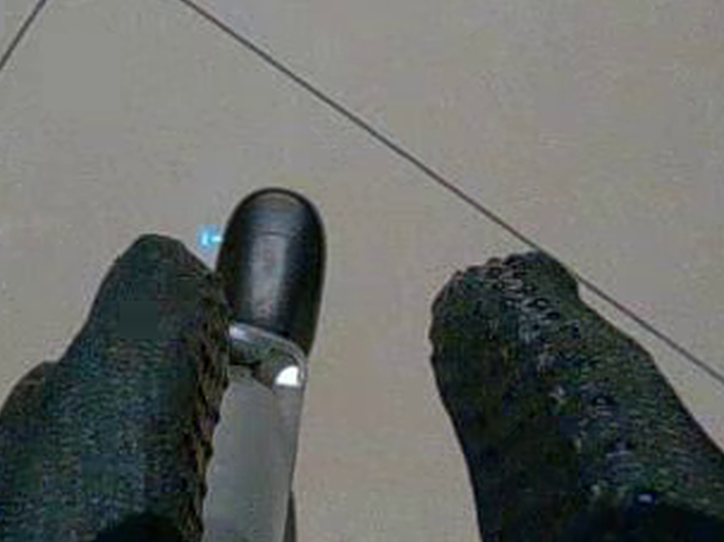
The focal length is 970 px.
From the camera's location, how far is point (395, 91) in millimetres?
634

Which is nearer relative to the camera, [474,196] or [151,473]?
[151,473]

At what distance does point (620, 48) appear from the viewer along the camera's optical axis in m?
0.637

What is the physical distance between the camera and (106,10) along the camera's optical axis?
0.620m

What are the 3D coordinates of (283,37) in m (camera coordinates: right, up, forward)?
(-0.052, 0.156, 0.627)

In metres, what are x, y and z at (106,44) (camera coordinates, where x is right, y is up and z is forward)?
(-0.171, 0.152, 0.622)

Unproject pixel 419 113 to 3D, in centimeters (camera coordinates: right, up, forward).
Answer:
(3.7, 10.5, 63.6)

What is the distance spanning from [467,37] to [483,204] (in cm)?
11.1

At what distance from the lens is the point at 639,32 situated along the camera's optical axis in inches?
25.05

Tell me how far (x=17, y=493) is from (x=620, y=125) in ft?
2.028

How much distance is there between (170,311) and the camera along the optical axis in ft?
0.274

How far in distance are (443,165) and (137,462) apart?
583mm

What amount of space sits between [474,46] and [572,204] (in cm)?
12.2

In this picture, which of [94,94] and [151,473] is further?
[94,94]

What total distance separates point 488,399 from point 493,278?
16 millimetres

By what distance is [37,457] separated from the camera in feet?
0.213

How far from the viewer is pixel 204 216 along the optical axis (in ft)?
2.088

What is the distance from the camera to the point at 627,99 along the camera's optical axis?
0.639 meters

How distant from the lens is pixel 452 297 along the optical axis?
0.337 feet

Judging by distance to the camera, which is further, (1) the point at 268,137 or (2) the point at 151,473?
(1) the point at 268,137

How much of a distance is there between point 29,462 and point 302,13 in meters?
0.590
